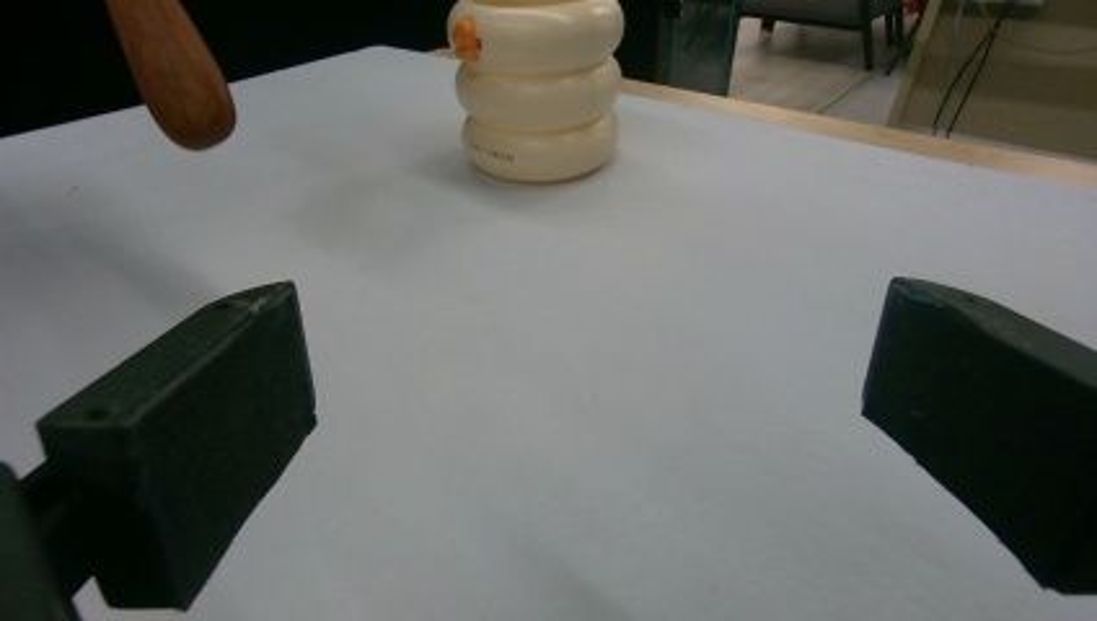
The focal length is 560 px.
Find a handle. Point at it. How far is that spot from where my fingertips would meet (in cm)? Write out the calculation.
Where the fingertips would meet: pixel (591, 353), depth: about 11.2 cm
Handle: pixel (172, 65), depth: about 20.0 cm
Ahead = object depth - fingertip depth = 20.0 - 11.2 = 8.8 cm
Right of the fingertips: about -14.3 cm
Down from the fingertips: about -9.6 cm
Straight-line distance = sqrt(ahead^2 + right^2 + down^2) = sqrt(8.8^2 + (-14.3)^2 + (-9.6)^2) = 19.3 cm
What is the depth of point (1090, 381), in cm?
6.1
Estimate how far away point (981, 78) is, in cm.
119.4
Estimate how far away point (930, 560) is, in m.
0.156
